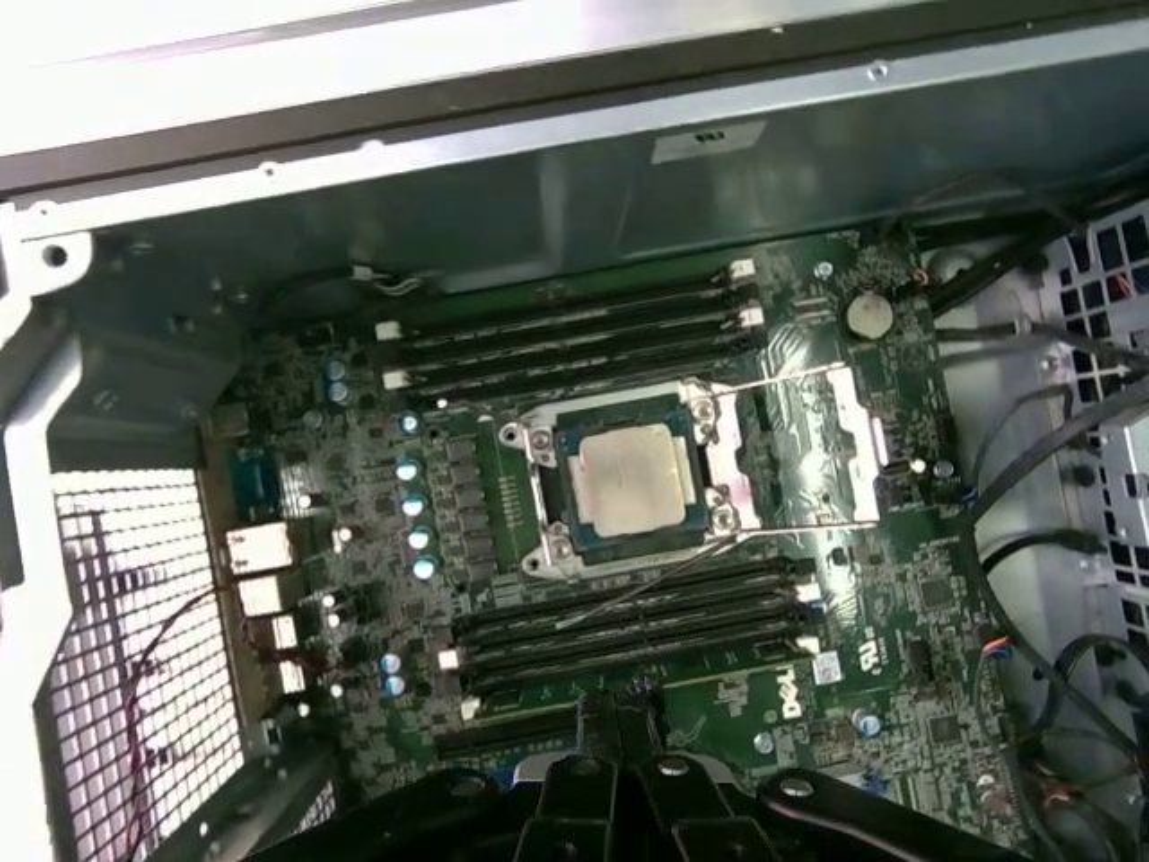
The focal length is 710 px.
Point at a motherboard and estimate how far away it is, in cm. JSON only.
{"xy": [668, 474], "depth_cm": 29.8}
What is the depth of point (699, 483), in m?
0.30
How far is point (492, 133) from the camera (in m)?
0.16
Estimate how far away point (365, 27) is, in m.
0.33
